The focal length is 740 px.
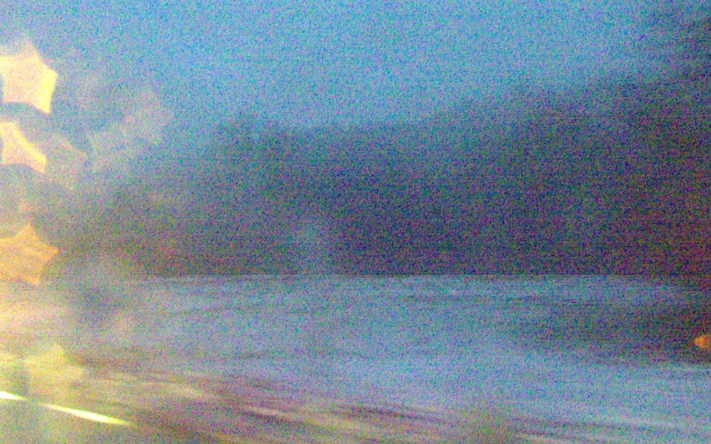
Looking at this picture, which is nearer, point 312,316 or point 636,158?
point 636,158

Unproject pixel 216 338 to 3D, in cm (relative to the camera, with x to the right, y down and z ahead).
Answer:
(-358, 295, 1911)

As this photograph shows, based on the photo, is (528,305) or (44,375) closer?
(44,375)

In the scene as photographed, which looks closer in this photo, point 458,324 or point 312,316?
point 458,324

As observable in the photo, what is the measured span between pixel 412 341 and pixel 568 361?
5298 millimetres

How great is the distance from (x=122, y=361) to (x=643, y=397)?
23.7ft

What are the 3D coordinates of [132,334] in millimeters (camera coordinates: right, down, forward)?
(-6257, 3087, 20687)

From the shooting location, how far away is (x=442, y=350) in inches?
588

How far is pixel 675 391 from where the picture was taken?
7.42m

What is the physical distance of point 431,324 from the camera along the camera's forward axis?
68.5 feet

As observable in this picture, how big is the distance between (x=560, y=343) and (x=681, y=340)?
242 cm

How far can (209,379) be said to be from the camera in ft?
29.3

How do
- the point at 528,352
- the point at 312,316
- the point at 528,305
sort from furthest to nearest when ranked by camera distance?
the point at 528,305, the point at 312,316, the point at 528,352

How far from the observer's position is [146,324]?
23226mm

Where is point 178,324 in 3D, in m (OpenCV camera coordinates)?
(-5.62, 3.17, 23.47)

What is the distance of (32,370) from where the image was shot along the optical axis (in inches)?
442

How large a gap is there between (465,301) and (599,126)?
9.97 metres

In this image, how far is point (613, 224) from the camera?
43.9 ft

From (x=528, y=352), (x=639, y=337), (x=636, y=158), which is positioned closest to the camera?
(x=636, y=158)

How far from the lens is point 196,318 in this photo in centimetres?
2581

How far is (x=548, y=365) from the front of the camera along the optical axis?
11.3m

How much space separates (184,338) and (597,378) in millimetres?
12094

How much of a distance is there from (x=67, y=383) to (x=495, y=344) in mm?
8855
